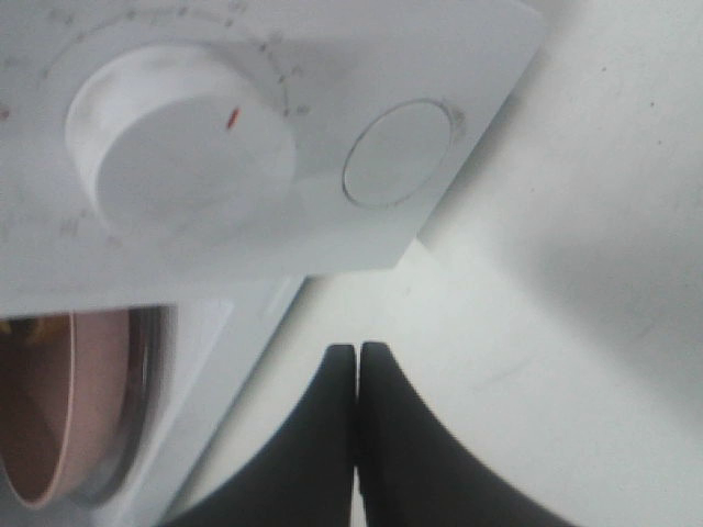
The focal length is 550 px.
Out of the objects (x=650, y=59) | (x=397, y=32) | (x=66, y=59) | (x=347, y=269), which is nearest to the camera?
(x=66, y=59)

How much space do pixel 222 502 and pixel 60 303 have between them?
78 millimetres

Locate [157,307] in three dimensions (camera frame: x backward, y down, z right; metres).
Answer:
(-0.259, 0.031, -0.091)

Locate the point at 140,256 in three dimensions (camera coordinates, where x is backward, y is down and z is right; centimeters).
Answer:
(-12.3, 0.3, -4.7)

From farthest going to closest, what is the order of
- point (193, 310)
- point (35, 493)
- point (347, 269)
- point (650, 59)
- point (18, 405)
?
1. point (18, 405)
2. point (35, 493)
3. point (193, 310)
4. point (347, 269)
5. point (650, 59)

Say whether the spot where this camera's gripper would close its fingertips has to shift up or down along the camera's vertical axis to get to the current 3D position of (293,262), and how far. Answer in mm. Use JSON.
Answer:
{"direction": "up", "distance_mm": 25}

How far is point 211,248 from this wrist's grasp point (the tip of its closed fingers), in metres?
0.047

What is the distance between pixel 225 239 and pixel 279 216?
0.047 ft

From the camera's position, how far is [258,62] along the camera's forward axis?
0.104 m

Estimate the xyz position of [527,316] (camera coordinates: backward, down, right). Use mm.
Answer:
(-171, 23, 55)

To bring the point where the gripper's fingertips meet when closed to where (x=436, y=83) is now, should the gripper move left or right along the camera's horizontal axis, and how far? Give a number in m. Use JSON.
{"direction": "right", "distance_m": 0.021}

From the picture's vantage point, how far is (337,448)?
0.077 m

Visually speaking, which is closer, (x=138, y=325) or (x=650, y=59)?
(x=650, y=59)

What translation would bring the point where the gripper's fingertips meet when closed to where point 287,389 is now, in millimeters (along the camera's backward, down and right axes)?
(-147, 40, -32)

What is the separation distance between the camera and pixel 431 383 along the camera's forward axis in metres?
0.201

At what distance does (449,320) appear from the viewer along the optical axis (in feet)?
0.635

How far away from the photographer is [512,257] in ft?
0.574

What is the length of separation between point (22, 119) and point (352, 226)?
0.286ft

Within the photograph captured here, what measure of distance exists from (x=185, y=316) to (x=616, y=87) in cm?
19.7

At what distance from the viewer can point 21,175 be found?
96mm

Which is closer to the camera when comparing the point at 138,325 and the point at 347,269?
the point at 347,269

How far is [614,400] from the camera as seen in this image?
0.152 meters

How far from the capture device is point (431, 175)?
0.522 ft

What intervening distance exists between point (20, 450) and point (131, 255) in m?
0.296

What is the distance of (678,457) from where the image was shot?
0.141 meters

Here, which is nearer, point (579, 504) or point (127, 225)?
point (127, 225)

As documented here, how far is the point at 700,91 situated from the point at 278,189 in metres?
0.107
